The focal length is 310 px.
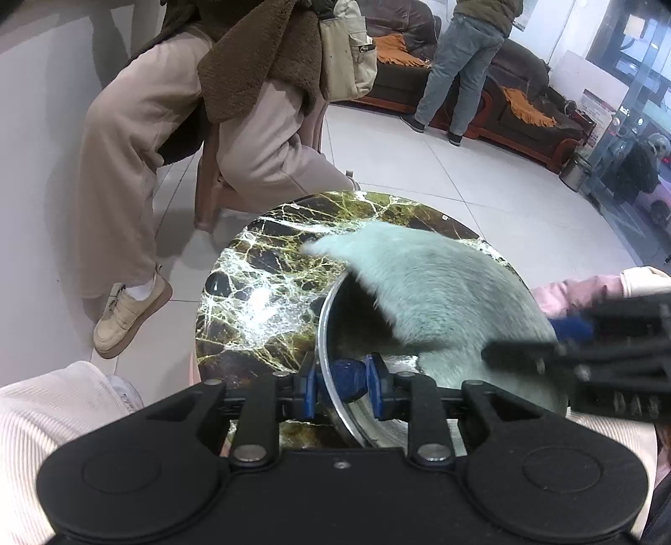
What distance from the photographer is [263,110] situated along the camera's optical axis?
0.467 m

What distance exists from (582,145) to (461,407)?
8.960ft

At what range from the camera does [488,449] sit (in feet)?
0.178

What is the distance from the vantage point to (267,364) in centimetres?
17.0

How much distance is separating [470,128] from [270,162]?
5.224 ft

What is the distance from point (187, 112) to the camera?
0.516 metres

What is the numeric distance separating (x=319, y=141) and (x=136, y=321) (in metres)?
0.688

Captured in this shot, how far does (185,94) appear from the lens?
45.9 centimetres

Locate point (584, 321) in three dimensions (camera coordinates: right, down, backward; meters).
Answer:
(0.145, 0.024, -0.144)

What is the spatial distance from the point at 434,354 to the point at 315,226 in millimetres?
146

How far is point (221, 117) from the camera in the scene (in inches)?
16.88

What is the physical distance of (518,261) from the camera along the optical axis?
106.6cm

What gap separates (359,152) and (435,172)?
359 mm

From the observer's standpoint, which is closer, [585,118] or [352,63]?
[352,63]

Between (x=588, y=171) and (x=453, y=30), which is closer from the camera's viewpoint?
(x=453, y=30)

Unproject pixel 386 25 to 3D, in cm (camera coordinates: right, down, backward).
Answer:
(27.8, -162.9, -147.6)

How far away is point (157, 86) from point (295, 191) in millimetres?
357

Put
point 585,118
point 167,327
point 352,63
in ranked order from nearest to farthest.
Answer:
point 352,63
point 167,327
point 585,118

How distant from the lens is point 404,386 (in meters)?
0.102

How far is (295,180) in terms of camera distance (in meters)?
0.589

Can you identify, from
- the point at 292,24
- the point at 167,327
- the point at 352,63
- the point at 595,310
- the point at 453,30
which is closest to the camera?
the point at 595,310

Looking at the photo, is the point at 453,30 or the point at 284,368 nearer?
the point at 284,368

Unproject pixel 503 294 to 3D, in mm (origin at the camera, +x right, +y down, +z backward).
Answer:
(89, 8, -156)
